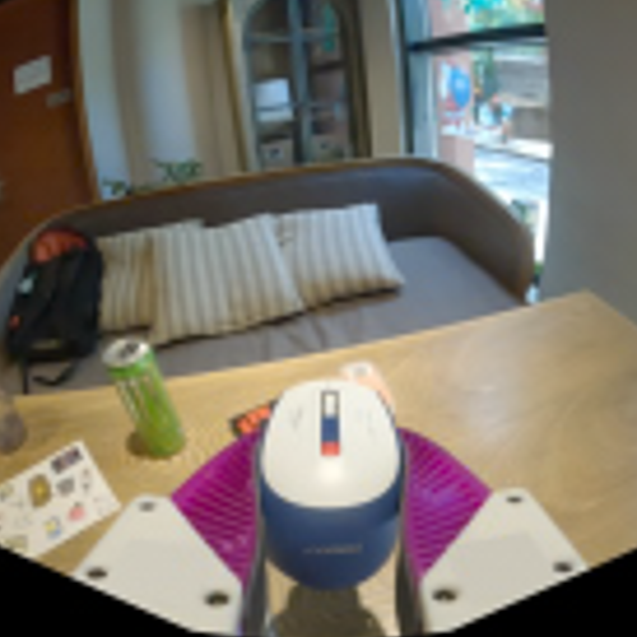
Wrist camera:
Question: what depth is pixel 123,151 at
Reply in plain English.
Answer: About 7.8 feet.

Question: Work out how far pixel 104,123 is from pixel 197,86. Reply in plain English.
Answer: My estimate is 2.3 feet.

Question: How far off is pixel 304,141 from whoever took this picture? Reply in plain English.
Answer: Depth: 7.7 feet.

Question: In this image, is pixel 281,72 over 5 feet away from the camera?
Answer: Yep

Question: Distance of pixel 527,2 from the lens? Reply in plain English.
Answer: Approximately 3.6 feet.

